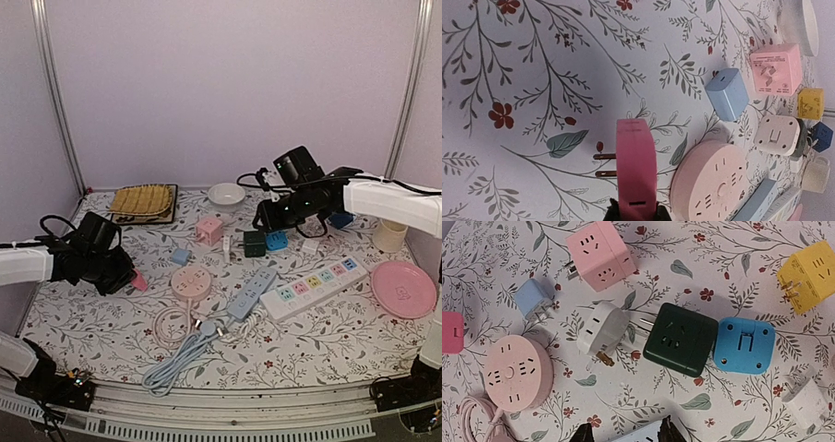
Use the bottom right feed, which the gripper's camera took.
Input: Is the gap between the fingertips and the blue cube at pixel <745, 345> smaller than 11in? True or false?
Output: True.
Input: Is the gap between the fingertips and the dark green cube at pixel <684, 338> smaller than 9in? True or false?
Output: True.
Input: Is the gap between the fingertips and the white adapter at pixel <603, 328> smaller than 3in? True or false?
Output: False.
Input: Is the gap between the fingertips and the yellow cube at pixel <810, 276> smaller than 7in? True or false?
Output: False.
